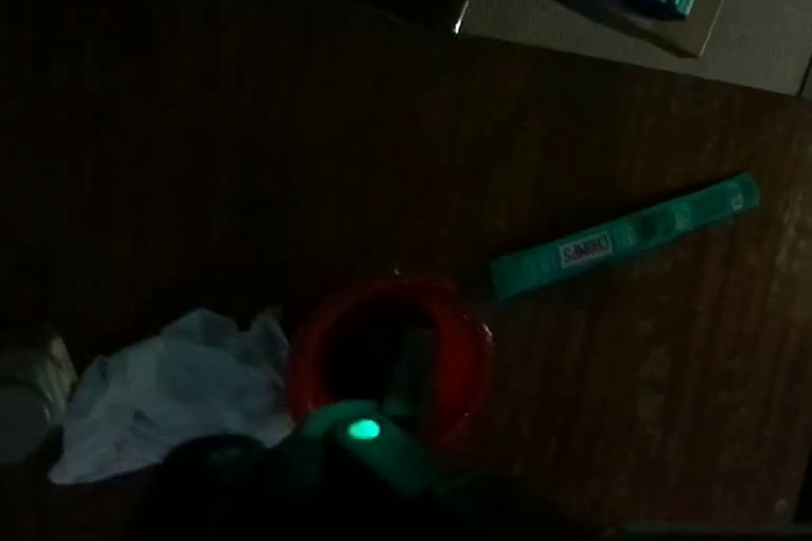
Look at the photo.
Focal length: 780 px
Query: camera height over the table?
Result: 53.1 cm.
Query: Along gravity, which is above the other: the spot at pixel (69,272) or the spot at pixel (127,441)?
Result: The spot at pixel (127,441).
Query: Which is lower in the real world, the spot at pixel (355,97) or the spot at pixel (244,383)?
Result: The spot at pixel (355,97).
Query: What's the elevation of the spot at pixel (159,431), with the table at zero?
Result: 2.4 cm.
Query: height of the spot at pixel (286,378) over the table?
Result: 3.2 cm.
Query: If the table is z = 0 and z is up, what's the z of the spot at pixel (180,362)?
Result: 2.2 cm.
